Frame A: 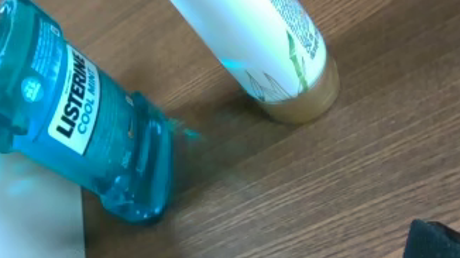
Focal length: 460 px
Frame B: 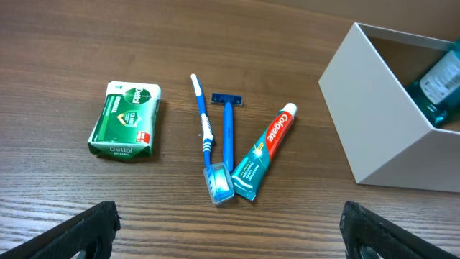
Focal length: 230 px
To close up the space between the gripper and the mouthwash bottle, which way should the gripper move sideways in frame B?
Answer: right
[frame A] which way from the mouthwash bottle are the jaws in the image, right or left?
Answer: right
